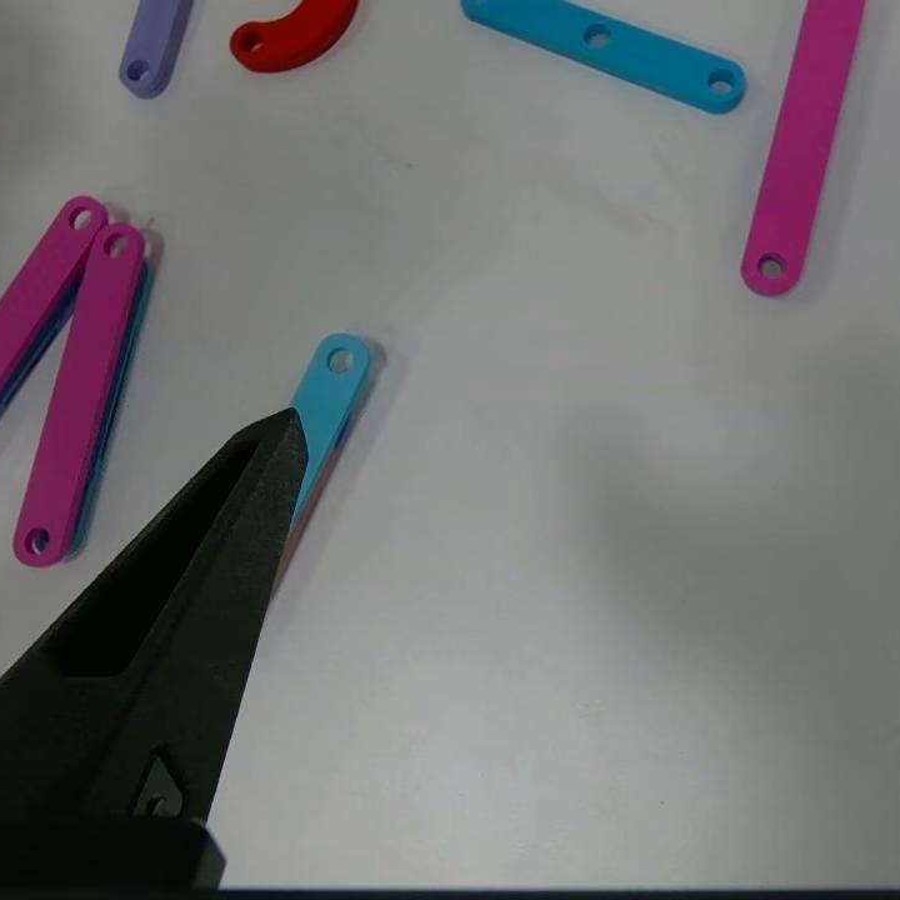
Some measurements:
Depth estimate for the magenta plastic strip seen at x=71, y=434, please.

Around 290 millimetres.

